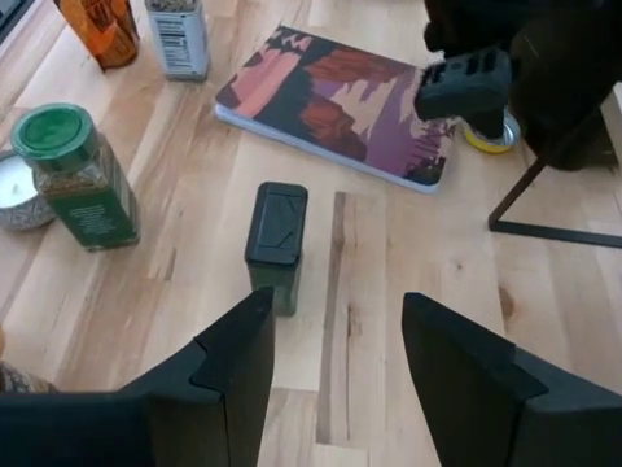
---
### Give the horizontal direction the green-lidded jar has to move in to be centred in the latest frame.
right

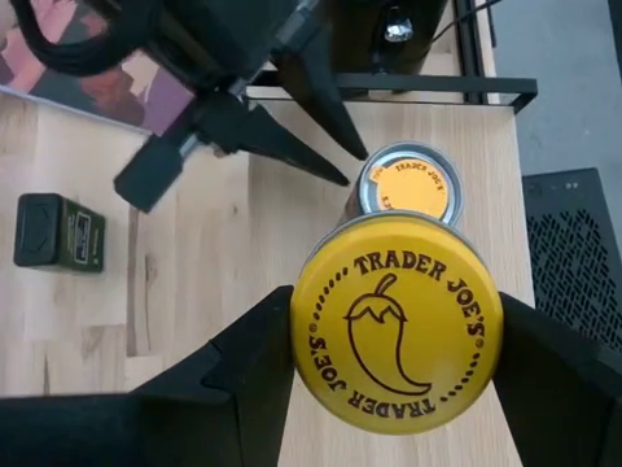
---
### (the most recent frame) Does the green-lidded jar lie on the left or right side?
left

